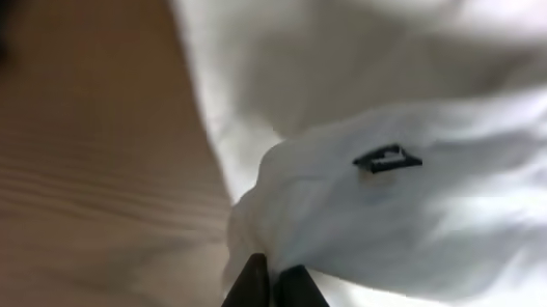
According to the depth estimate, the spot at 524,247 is 0.196 m from the camera.
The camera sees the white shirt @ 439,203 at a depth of 0.190 m.
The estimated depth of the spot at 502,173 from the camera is 0.189 m.
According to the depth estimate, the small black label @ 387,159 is 0.184 m from the camera.
